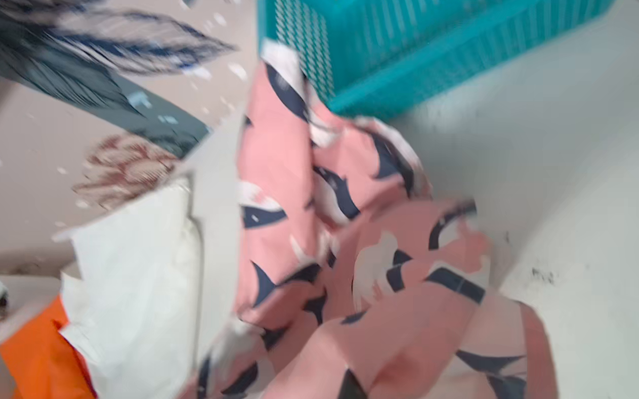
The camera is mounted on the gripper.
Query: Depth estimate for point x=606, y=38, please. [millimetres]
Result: 267 millimetres.
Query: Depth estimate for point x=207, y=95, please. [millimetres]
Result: 575 millimetres.
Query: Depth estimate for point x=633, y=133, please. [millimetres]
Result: 240 millimetres.
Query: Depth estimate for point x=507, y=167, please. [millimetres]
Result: 294 millimetres.
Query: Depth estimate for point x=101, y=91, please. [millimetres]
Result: 533 millimetres.
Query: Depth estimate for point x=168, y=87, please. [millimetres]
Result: 551 millimetres.
